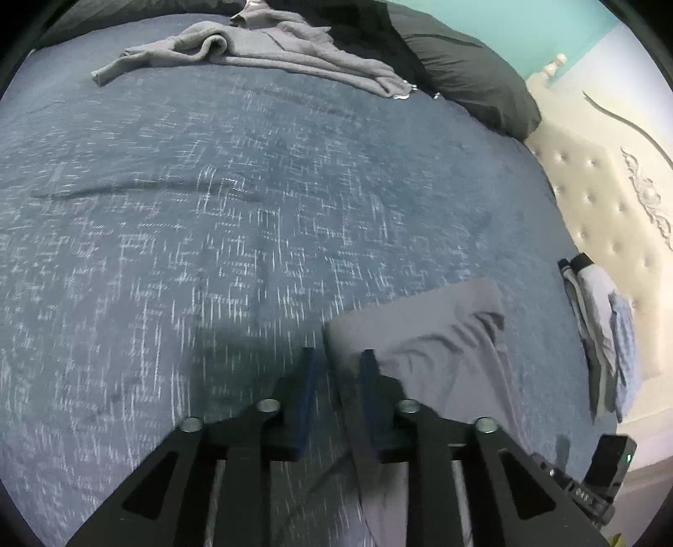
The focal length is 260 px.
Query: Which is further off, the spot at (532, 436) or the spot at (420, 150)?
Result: the spot at (420, 150)
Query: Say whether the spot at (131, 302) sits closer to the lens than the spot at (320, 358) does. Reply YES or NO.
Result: YES
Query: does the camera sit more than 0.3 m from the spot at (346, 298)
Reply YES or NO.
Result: NO
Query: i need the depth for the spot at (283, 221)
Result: 0.172 m
